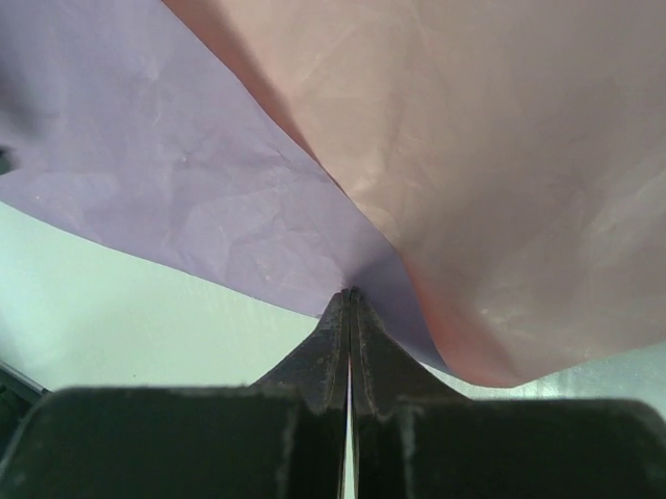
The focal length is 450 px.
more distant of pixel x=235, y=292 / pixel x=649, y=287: Pixel x=235, y=292.
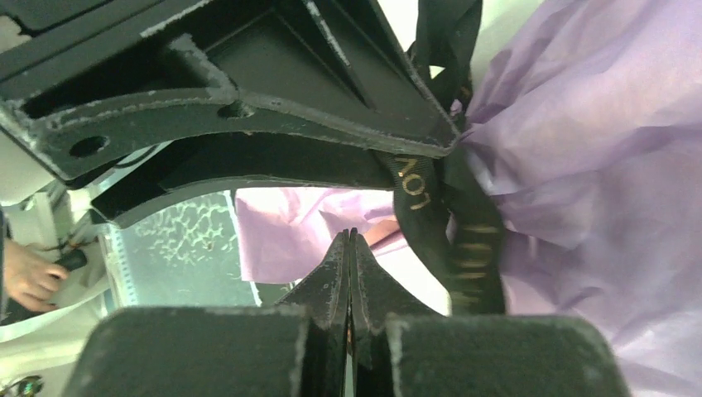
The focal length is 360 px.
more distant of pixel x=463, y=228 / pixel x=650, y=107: Pixel x=463, y=228.
